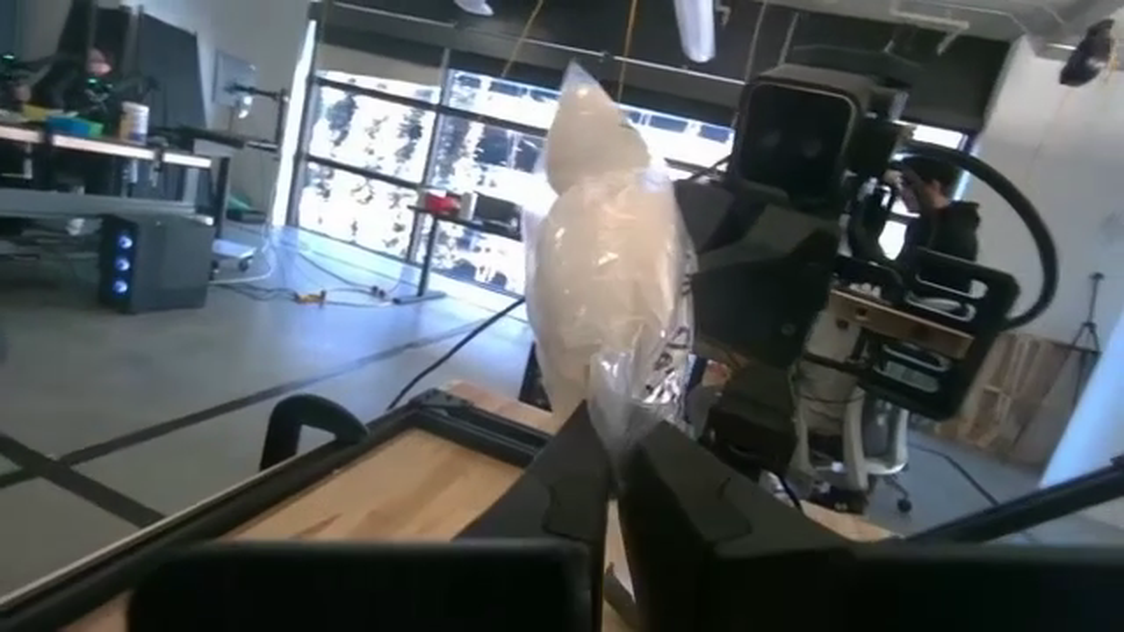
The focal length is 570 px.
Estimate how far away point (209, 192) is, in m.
3.621
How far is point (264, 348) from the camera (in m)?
3.009
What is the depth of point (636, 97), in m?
4.437
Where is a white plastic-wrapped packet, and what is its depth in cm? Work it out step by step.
Position in the image: (610, 257)
Endpoints: (527, 263), (692, 255)
Apparent size = sqrt((692 - 527)^2 + (263 - 255)^2) = 165 px
True size ≈ 3.2 cm
Distance from the camera = focal length * true size / apparent size = 570 * 3.2 / 165 = 11.1 cm
